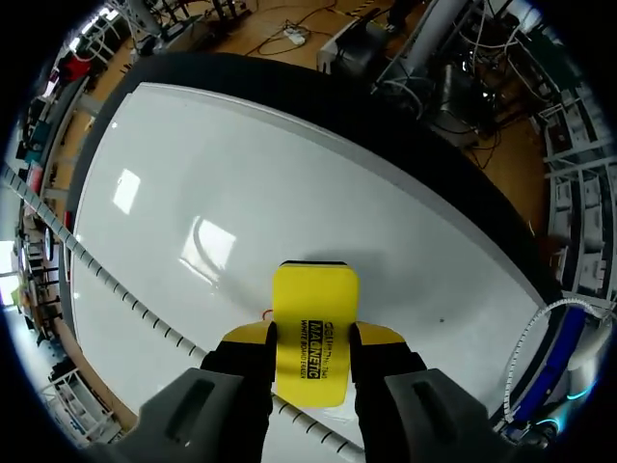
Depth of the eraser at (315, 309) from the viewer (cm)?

10.0 centimetres

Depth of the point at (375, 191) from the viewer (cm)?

15.8 centimetres

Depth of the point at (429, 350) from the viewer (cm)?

15.8 centimetres

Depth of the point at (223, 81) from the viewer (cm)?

15.9 centimetres

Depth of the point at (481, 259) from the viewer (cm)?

15.8 centimetres

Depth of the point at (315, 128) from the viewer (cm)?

15.8 centimetres

